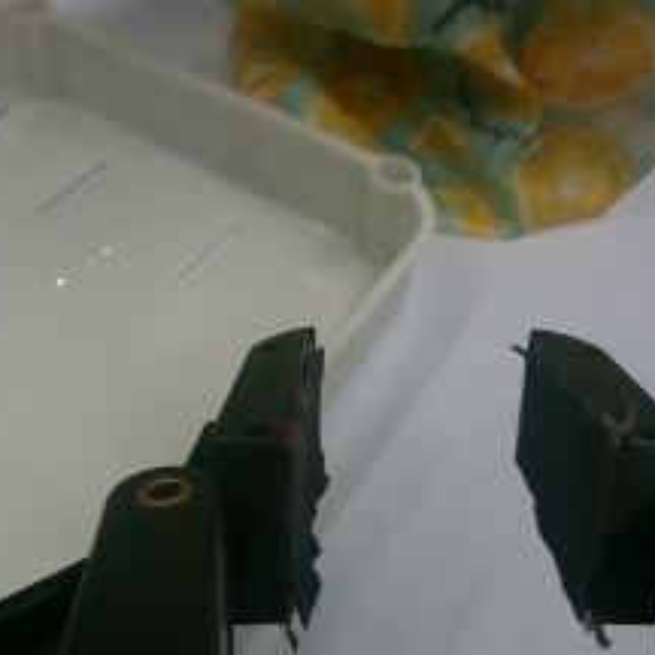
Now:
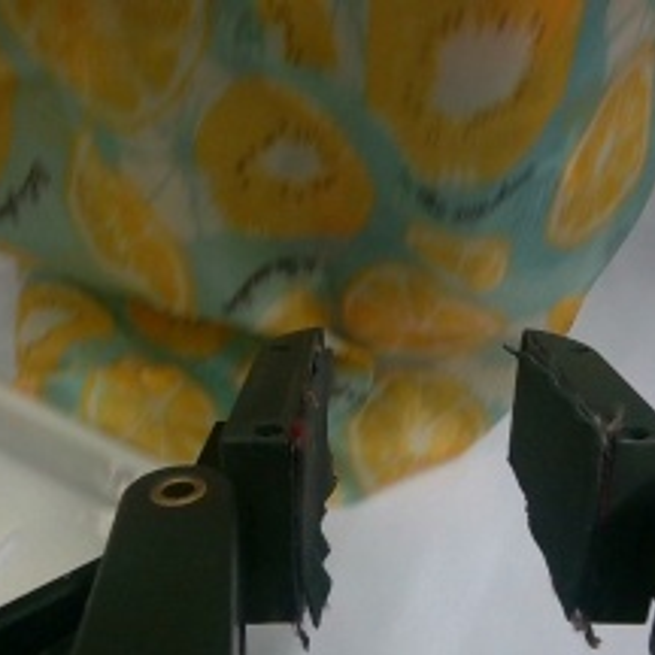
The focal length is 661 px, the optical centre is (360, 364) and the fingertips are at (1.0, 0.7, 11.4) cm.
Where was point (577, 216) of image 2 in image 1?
out of view
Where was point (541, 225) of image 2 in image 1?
out of view
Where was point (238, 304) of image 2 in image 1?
[445, 24]
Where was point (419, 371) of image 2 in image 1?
[576, 128]
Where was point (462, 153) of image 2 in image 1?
out of view
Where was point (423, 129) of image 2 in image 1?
out of view
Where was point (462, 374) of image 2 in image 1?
[614, 133]
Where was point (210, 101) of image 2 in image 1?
out of view
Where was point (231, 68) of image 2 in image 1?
out of view
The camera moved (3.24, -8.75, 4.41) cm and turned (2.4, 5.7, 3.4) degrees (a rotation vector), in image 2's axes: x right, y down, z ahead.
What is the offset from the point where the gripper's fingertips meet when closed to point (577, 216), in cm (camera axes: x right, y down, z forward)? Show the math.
Match in image 1: out of view, so can't triangulate
Depth by eye ≈ 16.3 cm
Right of the camera = (x - centre x) · depth / focal length = (577 - 360) · 16.3 / 661 = 5.4 cm
Down from the camera = (y - centre y) · depth / focal length = (216 - 364) · 16.3 / 661 = -3.6 cm
From the fingertips = (right, down, depth) - fingertips = (5.4, -3.6, 16.3) - (1.0, 0.7, 11.4) = (4.4, -4.3, 4.9) cm
Is that point where the fingertips would close? no
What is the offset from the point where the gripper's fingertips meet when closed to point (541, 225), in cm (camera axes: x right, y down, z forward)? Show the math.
Match in image 1: out of view, so can't triangulate
Depth by eye ≈ 16.0 cm
Right of the camera = (x - centre x) · depth / focal length = (541 - 360) · 16.0 / 661 = 4.4 cm
Down from the camera = (y - centre y) · depth / focal length = (225 - 364) · 16.0 / 661 = -3.4 cm
From the fingertips = (right, down, depth) - fingertips = (4.4, -3.4, 16.0) - (1.0, 0.7, 11.4) = (3.4, -4.1, 4.6) cm
Is that point where the fingertips would close? no
